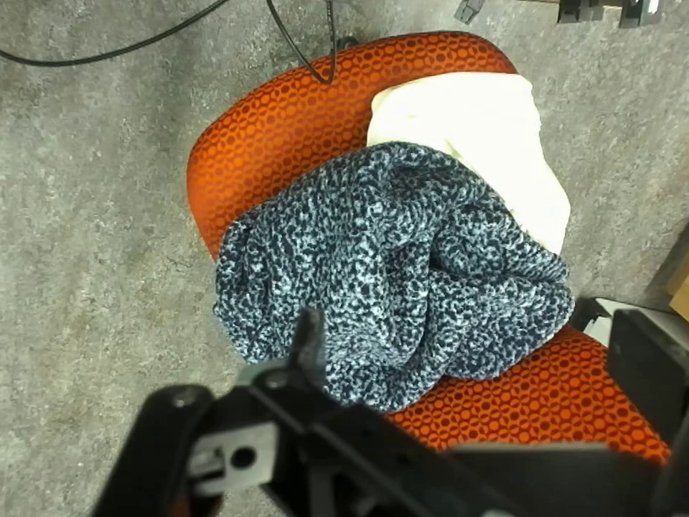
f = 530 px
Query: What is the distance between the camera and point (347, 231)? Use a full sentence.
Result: The distance from the camera to point (347, 231) is 22.9 inches.
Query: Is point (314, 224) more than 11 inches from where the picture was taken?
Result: yes
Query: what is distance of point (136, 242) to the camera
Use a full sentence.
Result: Looking through the camera, point (136, 242) is about 53.3 inches away.
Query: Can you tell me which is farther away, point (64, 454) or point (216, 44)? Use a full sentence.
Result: Of the pair point (64, 454) and point (216, 44), the one farther out is point (64, 454).
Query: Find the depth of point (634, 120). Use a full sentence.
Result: The photo places point (634, 120) at a depth of 49.2 inches.
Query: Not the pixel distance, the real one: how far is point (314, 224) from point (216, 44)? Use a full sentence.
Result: The Euclidean distance from point (314, 224) to point (216, 44) measures 26.7 inches.
